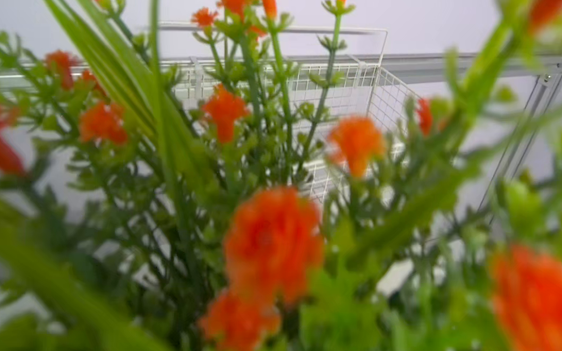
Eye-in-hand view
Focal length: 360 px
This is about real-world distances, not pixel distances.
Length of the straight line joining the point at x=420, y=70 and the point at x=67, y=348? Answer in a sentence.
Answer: My estimate is 19.1 inches.
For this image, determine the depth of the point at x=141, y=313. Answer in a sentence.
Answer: The point at x=141, y=313 sits about 3.7 inches away.
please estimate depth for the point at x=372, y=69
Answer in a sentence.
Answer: The point at x=372, y=69 sits about 16.6 inches away.
